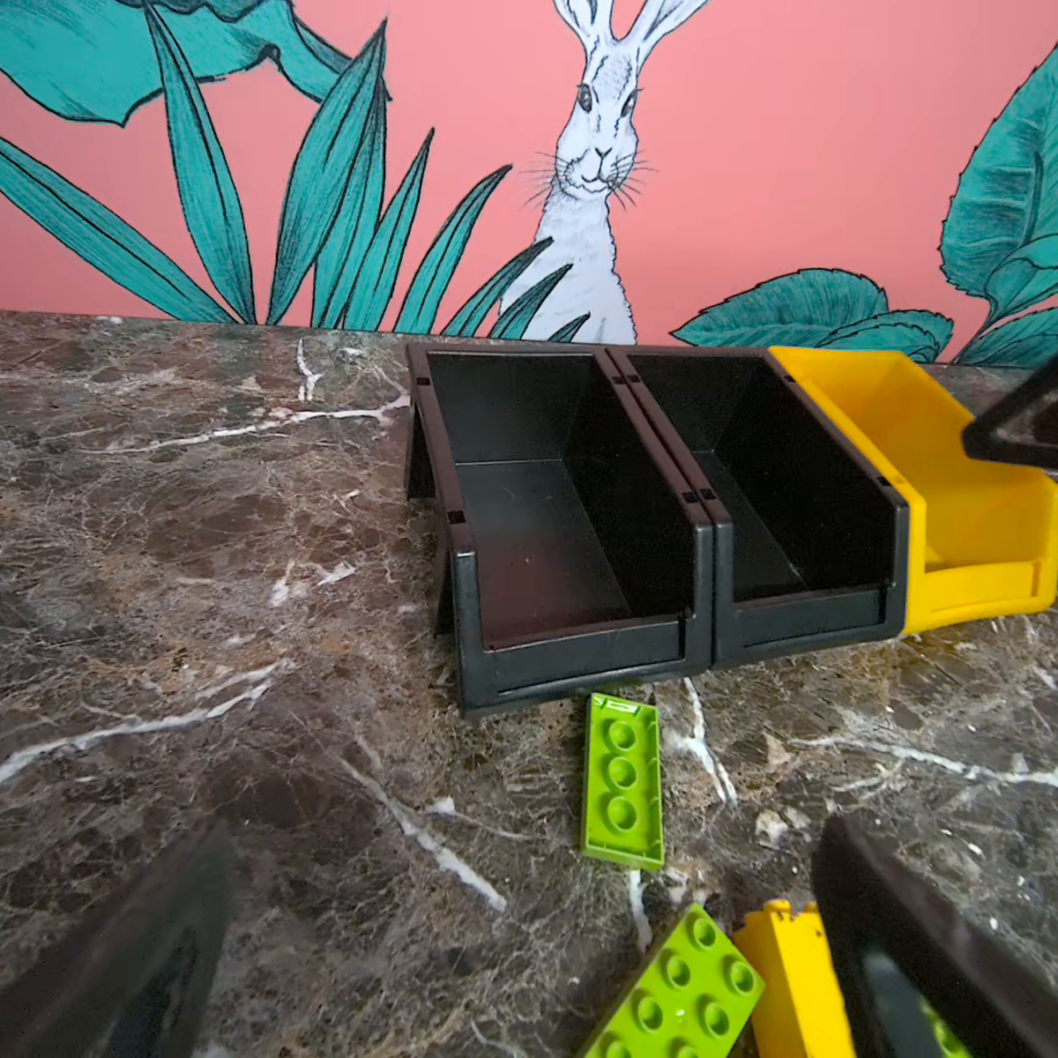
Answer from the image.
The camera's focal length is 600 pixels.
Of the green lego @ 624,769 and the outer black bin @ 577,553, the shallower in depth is the green lego.
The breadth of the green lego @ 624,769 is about 1.3 inches.
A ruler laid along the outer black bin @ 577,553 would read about 7.1 inches.
